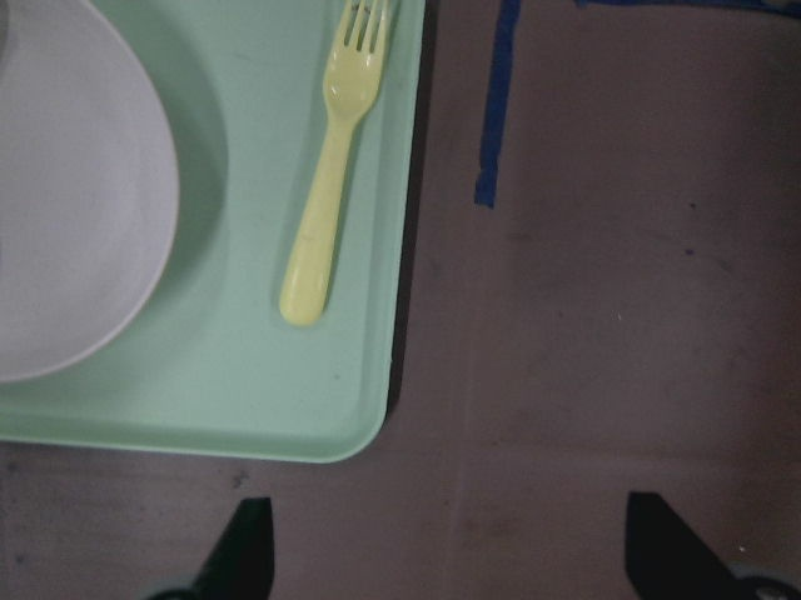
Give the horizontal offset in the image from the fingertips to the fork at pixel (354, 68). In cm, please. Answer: left 3.5cm
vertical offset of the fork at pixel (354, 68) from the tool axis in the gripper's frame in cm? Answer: up 15.3cm
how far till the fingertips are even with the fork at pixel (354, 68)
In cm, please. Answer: approximately 13.0cm
